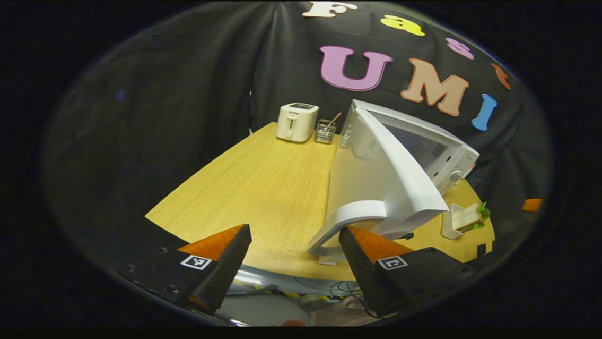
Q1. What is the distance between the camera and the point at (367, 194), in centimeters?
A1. 17.4 cm.

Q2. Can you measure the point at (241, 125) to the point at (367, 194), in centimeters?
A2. 80.4 cm.

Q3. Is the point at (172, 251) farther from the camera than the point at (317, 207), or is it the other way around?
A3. The point at (317, 207).

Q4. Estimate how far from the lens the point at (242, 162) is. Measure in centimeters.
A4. 47.3 cm.

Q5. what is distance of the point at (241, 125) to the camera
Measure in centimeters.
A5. 81.8 cm.

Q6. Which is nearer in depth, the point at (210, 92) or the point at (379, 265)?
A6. The point at (379, 265).

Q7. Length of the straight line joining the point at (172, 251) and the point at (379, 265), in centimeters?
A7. 12.2 cm.

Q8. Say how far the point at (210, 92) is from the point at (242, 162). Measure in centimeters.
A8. 36.7 cm.

